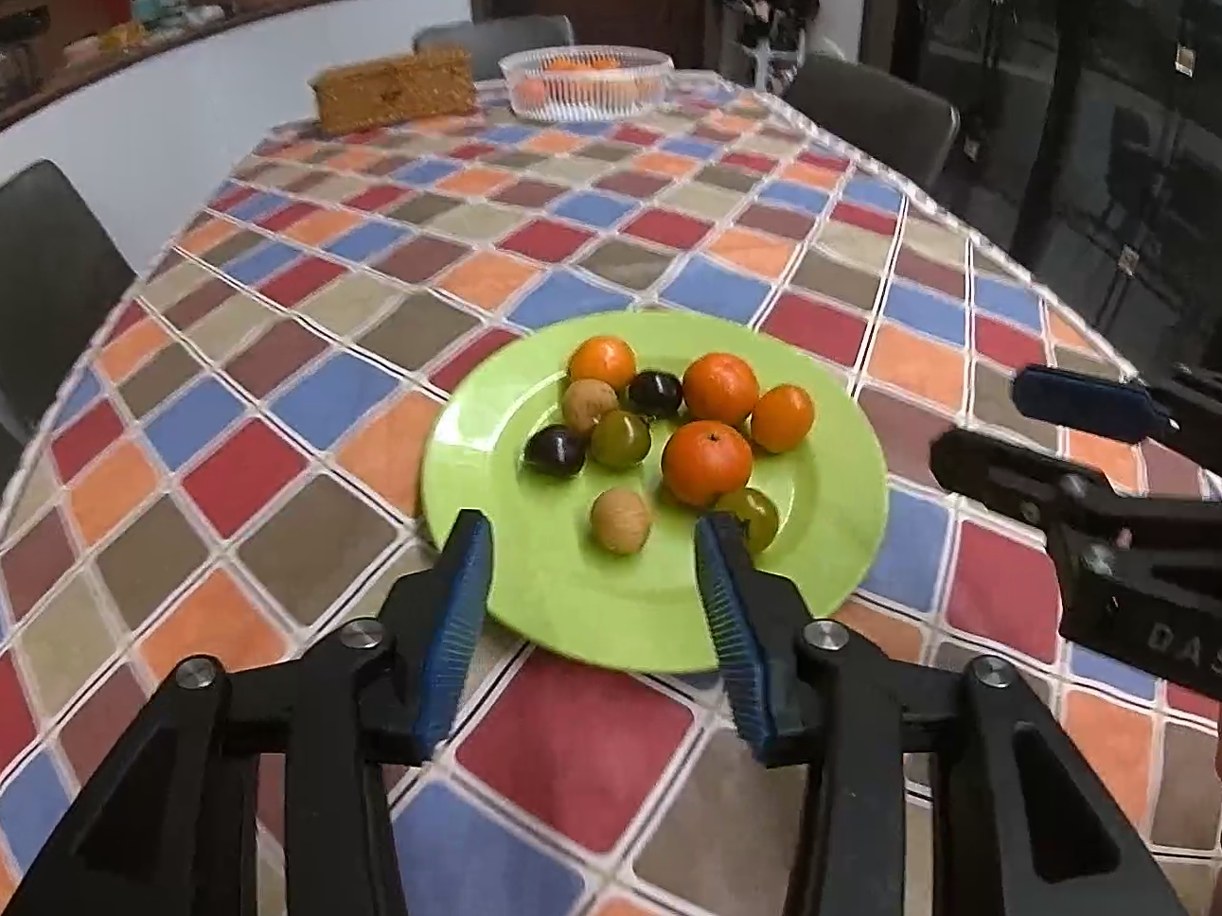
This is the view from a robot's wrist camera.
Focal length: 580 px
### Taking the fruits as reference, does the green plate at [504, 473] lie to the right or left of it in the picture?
left

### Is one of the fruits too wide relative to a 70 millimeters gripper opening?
no

